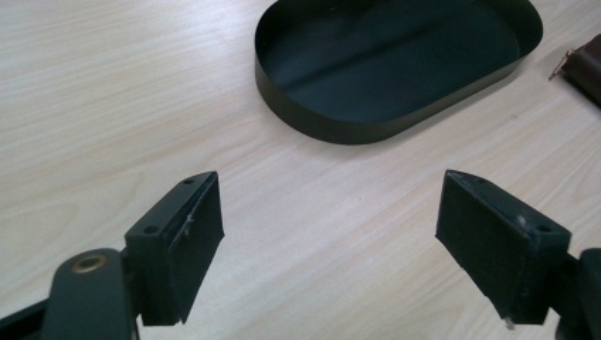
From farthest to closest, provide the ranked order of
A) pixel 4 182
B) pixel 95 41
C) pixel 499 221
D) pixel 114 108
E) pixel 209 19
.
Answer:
pixel 209 19, pixel 95 41, pixel 114 108, pixel 4 182, pixel 499 221

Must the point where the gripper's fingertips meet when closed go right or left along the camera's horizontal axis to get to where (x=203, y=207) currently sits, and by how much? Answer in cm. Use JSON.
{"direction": "left", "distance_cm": 3.6}

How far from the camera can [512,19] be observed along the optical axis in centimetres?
32.5

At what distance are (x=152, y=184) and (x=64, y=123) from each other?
84 millimetres

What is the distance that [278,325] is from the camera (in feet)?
0.571

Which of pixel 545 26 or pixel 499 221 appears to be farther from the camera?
pixel 545 26

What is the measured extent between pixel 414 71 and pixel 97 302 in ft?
0.960

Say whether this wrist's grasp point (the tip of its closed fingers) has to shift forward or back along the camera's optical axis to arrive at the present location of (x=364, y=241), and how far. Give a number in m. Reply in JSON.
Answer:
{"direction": "forward", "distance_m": 0.089}

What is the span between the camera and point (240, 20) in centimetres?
29.0

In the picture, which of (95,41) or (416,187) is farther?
(95,41)

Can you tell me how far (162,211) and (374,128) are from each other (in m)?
0.174

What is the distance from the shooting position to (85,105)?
0.228 m

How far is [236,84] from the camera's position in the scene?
252mm

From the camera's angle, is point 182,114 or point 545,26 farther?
point 545,26

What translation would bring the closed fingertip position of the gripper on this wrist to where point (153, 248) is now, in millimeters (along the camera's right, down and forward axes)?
(-40, 9, -51)

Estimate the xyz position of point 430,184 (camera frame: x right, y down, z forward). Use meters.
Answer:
(0.097, 0.011, 0.229)

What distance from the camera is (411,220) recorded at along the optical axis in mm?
214

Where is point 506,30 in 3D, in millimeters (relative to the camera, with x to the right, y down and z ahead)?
(220, -150, 326)

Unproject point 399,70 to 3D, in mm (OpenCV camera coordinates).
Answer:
(90, -92, 282)

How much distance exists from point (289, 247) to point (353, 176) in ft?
0.230

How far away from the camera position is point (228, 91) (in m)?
0.248

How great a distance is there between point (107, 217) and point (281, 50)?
0.626 feet

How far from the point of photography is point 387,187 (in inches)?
8.80

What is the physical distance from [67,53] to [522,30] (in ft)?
1.401

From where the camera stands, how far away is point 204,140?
0.224m

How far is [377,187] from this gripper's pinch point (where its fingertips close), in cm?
11.8

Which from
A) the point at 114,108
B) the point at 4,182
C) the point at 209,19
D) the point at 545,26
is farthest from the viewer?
the point at 545,26
